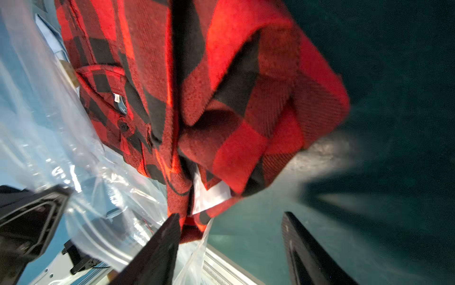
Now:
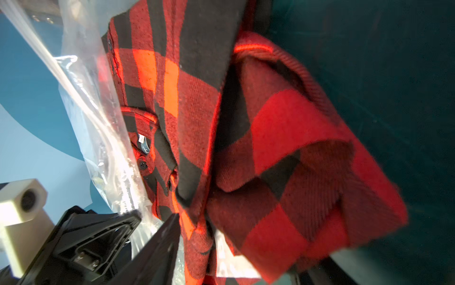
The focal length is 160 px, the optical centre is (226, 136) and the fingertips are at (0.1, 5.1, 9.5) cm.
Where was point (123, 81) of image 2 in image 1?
[86, 34]
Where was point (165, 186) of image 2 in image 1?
[146, 143]
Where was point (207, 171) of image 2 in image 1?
[171, 104]
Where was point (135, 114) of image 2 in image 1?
[106, 71]
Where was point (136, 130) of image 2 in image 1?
[110, 89]
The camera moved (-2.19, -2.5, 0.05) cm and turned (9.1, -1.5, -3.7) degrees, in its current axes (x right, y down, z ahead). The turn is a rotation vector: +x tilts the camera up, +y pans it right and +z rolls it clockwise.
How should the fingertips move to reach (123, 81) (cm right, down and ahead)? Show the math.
Match in image 1: (86, 34)
Lens distortion: small
Corrected for the turn = (86, 34) rotated by (-9.1, 1.5, 3.7) degrees = (110, 61)
Shift in y = 61 - 81 = -20 px
Pixels from centre = 61 - 136 = -75 px
Depth = (focal length · move down - pixels from centre · move ahead) / shift = (160 · (-2.5) - (-75) · 0.05) / (-20) = (-400 - (-3.75)) / (-20) = -396.25 / (-20) = 19.8 cm
Right of the camera ≈ -12.8 cm
Down from the camera ≈ -6.3 cm
Offset = (right, down, depth) - fingertips = (-12.8, -6.3, 19.8) - (0.1, 5.1, 9.5) = (-12.9, -11.4, 10.3) cm
Would the fingertips close on that exact spot? no
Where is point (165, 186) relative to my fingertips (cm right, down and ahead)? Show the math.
Match in image 1: (146, 143)
Lens distortion: small, but non-square pixels can throw off triangulation
Depth by eye ≈ 20.8 cm
Right of the camera ≈ -8.1 cm
Down from the camera ≈ 6.0 cm
Offset = (right, down, depth) - fingertips = (-8.1, 6.0, 20.8) - (0.1, 5.1, 9.5) = (-8.2, 0.9, 11.3) cm
Would the fingertips close on that exact spot? no
